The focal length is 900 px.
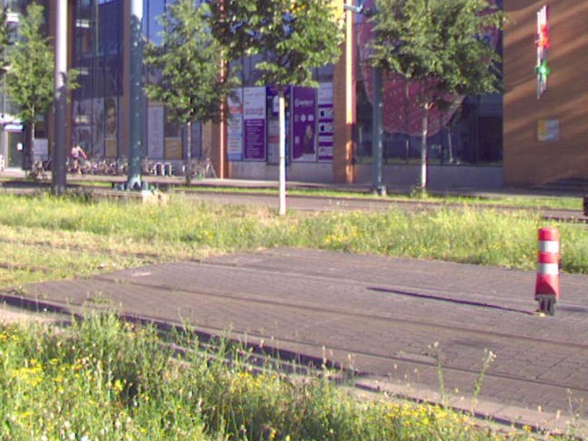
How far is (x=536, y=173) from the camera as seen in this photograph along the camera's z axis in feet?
112

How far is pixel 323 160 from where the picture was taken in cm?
4001

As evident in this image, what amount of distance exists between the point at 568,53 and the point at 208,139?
1827cm

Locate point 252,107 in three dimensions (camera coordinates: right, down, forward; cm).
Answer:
(-198, -522, 4264)

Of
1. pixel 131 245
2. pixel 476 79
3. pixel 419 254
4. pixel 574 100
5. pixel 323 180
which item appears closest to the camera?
pixel 419 254

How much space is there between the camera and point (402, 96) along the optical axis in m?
37.5

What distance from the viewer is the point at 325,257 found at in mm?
13752

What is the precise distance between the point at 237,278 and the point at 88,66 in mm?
44456

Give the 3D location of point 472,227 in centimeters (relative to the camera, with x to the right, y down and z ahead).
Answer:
(293, 8, 1569)

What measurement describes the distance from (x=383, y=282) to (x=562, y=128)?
2398 centimetres

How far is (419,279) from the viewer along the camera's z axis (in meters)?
11.5

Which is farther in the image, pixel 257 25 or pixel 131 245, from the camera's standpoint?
pixel 257 25

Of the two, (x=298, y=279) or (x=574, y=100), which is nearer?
(x=298, y=279)

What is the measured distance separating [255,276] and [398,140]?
90.4 feet

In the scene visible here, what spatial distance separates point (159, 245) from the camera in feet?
48.7

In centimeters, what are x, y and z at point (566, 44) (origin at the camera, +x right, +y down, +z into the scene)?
(962, -614, 3315)

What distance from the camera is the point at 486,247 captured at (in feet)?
46.8

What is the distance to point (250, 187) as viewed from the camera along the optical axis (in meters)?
38.3

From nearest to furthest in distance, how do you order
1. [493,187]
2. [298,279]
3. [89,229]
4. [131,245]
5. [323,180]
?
[298,279]
[131,245]
[89,229]
[493,187]
[323,180]

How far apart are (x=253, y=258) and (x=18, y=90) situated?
2955 centimetres

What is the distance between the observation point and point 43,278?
36.6 ft

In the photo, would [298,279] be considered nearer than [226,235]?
Yes

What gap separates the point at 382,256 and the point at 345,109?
2534 centimetres
